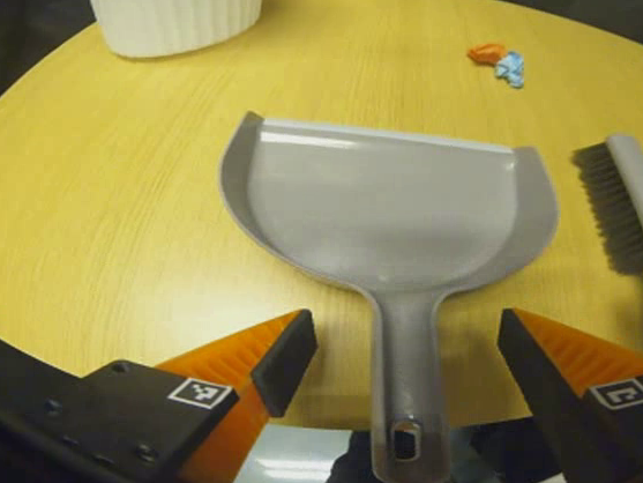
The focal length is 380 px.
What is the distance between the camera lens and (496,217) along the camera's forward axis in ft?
0.77

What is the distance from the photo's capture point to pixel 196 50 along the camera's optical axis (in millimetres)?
343

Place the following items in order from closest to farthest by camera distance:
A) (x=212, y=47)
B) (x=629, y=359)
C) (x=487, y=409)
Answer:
1. (x=629, y=359)
2. (x=487, y=409)
3. (x=212, y=47)

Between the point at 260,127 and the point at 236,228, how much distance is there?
88 mm

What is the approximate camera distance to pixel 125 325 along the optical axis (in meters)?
0.20

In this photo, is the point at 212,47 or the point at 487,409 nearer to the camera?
the point at 487,409

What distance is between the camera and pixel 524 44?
1.319ft

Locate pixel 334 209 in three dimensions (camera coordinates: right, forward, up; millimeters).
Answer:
(8, 238, 23)

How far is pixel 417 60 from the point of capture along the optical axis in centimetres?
34.9

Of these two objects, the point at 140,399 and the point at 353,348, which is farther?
the point at 353,348

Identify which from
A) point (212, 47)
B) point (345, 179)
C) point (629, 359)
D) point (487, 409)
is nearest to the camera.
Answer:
point (629, 359)

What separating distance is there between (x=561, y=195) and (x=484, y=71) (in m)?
0.20

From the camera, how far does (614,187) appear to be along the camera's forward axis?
24.1cm

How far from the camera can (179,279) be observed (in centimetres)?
21.3

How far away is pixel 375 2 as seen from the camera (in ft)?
1.44

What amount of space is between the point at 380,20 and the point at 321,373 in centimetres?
46.8

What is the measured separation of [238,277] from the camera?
217mm

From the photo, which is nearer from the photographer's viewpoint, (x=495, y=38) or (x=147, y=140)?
(x=147, y=140)

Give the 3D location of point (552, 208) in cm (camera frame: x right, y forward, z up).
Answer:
(14.5, 20.0, 2.0)

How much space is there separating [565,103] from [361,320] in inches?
14.15

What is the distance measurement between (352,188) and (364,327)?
0.10 m

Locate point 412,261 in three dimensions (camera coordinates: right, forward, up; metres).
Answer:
(0.055, 0.220, -0.015)

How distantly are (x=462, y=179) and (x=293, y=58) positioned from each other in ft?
0.76
